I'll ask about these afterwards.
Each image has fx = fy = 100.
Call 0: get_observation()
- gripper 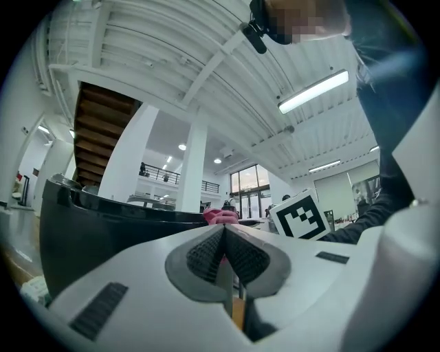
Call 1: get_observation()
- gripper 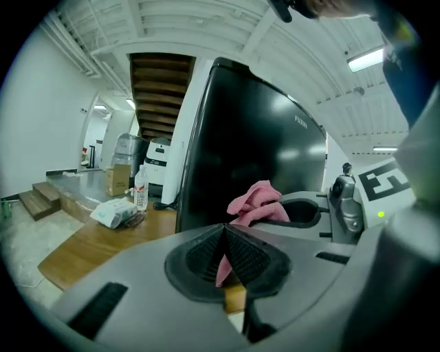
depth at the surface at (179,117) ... 113 cm.
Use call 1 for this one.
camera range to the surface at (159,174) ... 169 cm.
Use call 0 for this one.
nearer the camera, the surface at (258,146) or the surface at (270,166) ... The surface at (258,146).
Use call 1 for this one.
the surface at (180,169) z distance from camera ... 146 cm.
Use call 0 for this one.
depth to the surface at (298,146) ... 250 cm.
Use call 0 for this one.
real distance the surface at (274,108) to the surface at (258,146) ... 107 cm.
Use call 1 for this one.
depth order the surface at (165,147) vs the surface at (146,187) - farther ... The surface at (165,147).
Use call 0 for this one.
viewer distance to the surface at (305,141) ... 228 cm.
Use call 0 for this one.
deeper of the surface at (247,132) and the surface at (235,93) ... The surface at (247,132).
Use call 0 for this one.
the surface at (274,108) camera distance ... 158 cm.
